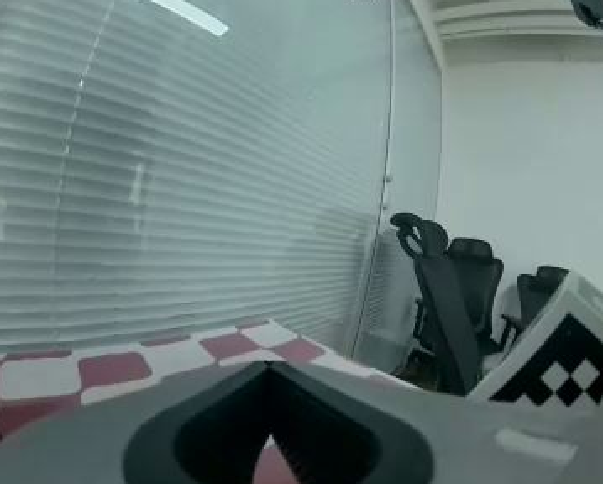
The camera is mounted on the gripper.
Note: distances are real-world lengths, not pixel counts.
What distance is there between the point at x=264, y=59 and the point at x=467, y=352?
93.4 cm
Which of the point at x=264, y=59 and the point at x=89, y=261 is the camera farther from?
the point at x=264, y=59
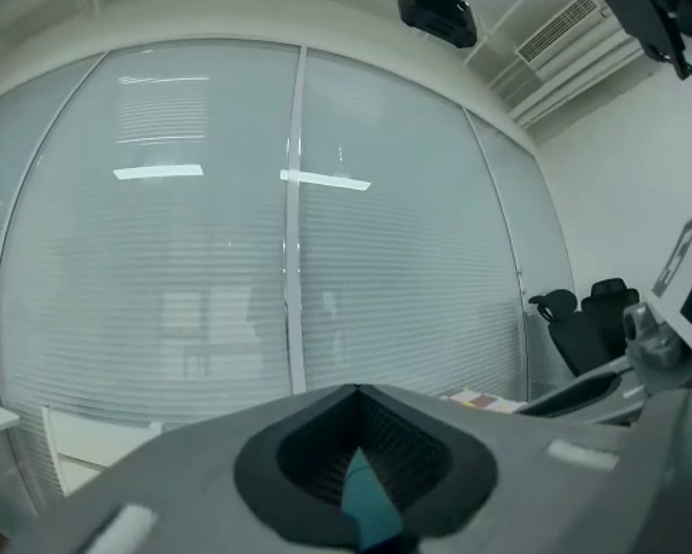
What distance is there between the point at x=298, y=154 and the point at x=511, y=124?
202.4 cm
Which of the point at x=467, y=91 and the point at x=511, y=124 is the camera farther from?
the point at x=511, y=124
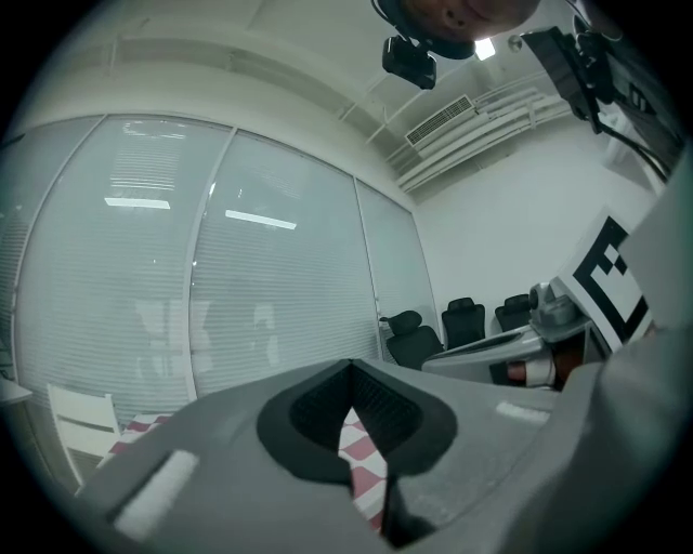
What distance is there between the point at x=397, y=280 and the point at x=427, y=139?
161.6 cm
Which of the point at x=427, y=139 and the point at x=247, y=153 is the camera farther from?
the point at x=427, y=139
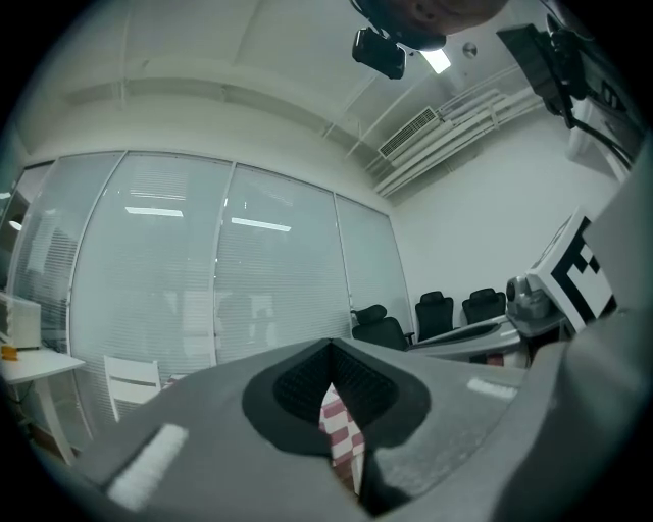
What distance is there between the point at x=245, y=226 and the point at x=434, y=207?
223.9 cm
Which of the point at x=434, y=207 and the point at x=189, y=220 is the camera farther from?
the point at x=434, y=207
